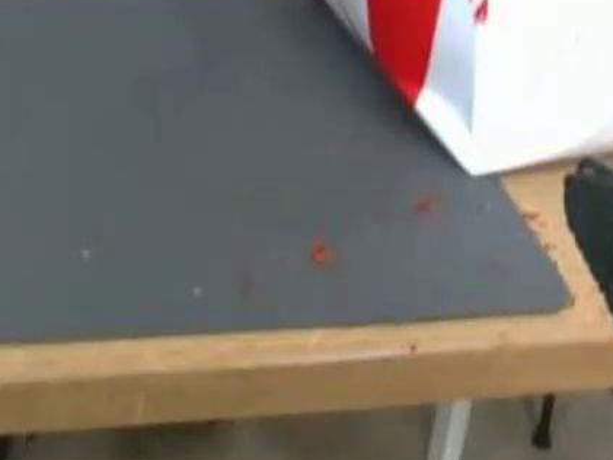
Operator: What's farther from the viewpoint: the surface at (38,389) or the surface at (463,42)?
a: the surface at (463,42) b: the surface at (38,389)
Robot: a: the surface at (463,42)
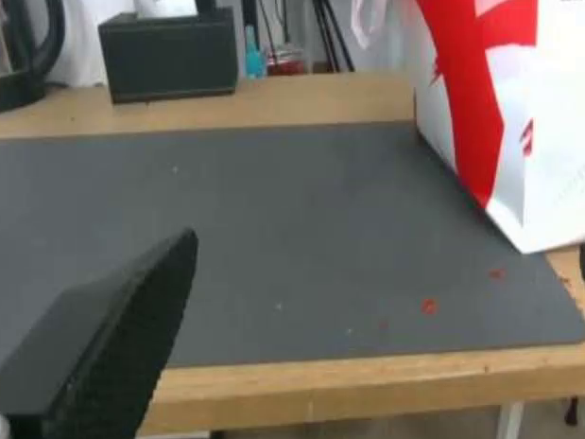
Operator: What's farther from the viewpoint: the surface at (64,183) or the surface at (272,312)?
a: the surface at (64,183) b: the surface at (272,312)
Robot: a: the surface at (64,183)
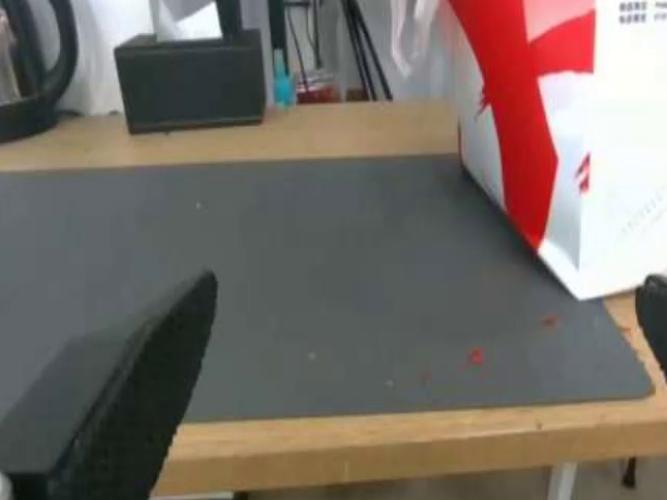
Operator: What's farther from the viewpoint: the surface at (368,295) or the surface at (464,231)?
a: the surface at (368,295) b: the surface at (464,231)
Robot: b: the surface at (464,231)
